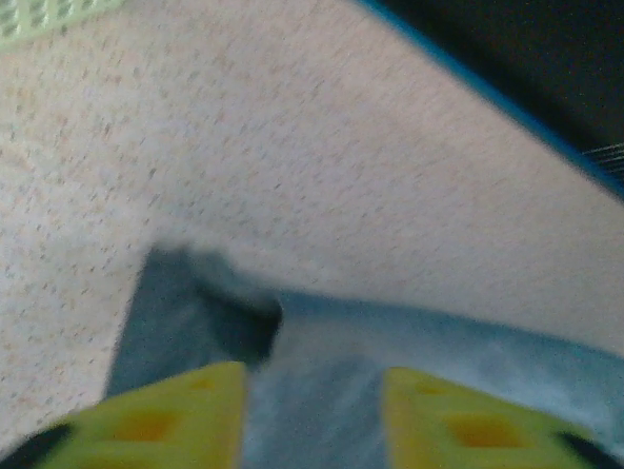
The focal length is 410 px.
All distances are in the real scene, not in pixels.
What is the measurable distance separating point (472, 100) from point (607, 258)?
348mm

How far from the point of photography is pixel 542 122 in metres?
0.523

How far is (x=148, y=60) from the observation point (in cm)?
26.9

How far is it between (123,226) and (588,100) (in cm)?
50.9

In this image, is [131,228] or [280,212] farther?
[280,212]

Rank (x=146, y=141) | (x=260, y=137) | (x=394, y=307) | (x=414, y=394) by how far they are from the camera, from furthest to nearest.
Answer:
(x=394, y=307), (x=260, y=137), (x=146, y=141), (x=414, y=394)

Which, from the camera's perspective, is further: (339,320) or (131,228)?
(339,320)

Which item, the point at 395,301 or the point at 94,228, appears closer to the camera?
the point at 94,228

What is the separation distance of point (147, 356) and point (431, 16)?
0.391m

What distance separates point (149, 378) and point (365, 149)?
0.816ft

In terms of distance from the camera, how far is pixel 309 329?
1.012 feet

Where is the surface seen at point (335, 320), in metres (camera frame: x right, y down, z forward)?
(0.018, 0.068, 0.323)

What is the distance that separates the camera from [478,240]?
44.1 centimetres

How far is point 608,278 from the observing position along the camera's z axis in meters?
0.597

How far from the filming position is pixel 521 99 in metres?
0.492

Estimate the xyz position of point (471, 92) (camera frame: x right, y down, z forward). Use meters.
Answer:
(0.175, -0.156, 0.449)

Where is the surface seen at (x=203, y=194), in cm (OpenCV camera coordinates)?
(-7.5, -2.8, 28.4)

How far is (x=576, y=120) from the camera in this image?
20.17 inches

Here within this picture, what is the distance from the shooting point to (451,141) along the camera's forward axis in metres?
0.426

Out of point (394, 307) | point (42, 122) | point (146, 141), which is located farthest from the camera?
point (394, 307)

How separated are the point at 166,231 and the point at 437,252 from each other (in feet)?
0.852

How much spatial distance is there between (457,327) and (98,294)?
31.8 centimetres

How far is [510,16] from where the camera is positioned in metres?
0.378
